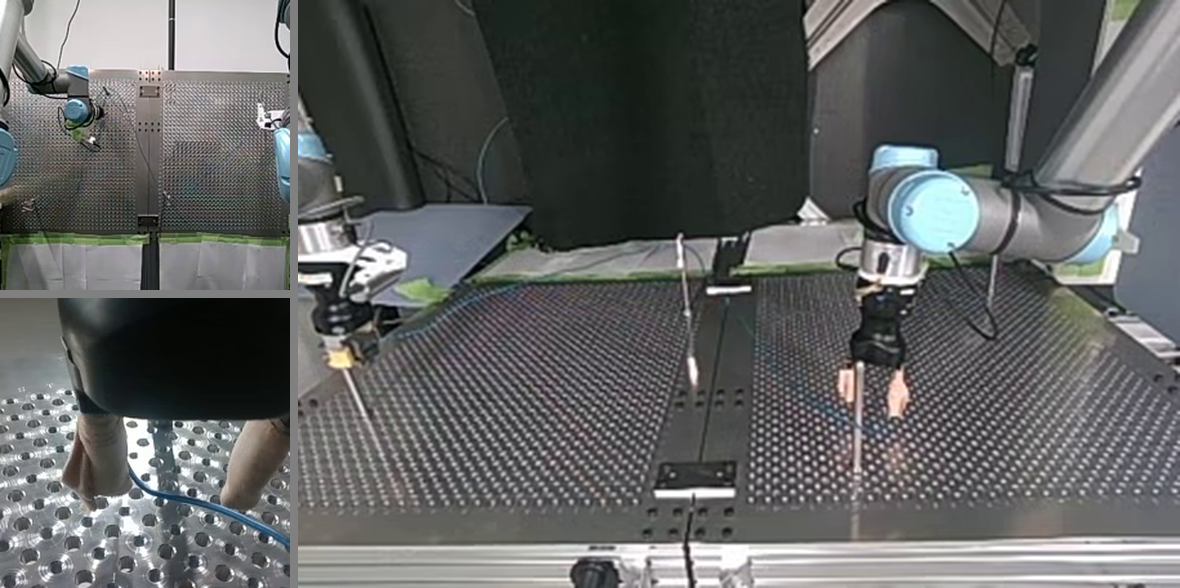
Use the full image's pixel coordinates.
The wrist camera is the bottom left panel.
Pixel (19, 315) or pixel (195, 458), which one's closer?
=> Looks like pixel (195, 458).
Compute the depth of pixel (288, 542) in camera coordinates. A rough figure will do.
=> I'd say 19 cm.
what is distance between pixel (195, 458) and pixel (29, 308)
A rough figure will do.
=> It's about 26 cm.
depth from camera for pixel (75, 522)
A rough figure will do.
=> About 20 cm from the camera.
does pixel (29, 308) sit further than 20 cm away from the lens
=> yes
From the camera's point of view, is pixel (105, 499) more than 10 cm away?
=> yes
